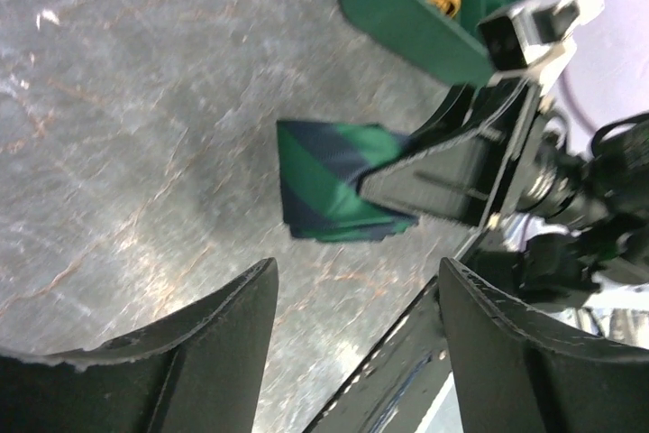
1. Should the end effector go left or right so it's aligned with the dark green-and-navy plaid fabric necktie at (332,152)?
left
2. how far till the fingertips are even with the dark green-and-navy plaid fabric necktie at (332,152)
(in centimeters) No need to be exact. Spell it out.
nine centimetres
